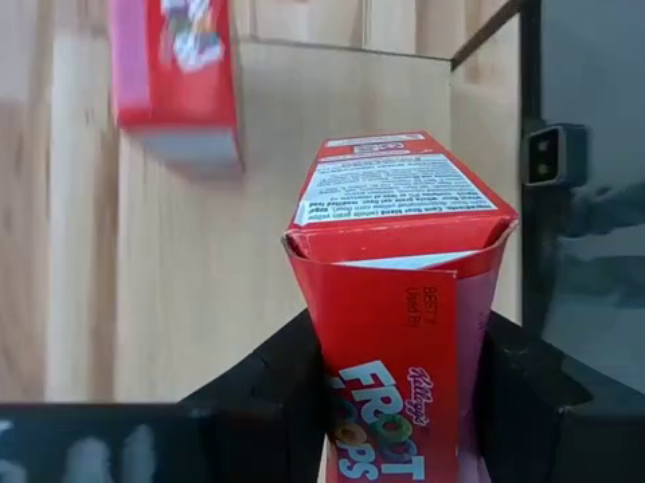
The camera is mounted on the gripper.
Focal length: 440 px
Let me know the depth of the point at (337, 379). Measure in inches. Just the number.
3.0
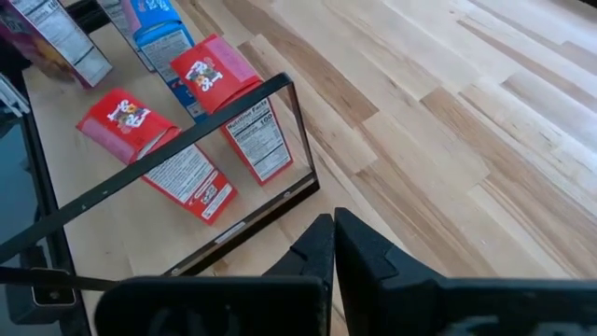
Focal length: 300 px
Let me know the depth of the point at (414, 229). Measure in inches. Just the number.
12.3
